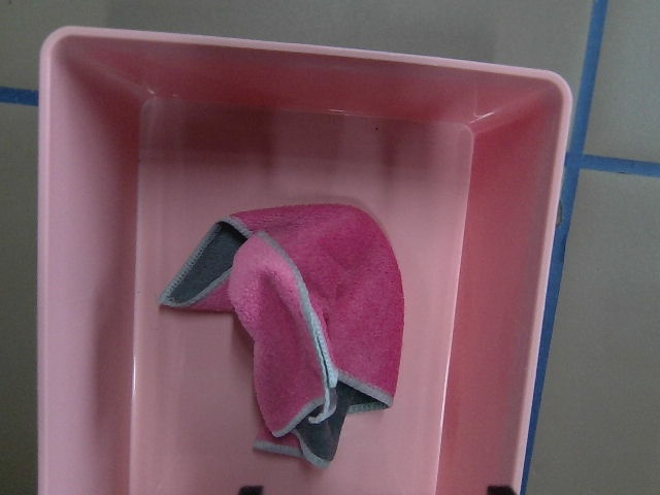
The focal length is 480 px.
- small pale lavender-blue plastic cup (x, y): no small pale lavender-blue plastic cup visible
- crumpled pink cloth (x, y): (320, 320)
- the spot at (187, 352) distance to camera: 33.3 centimetres
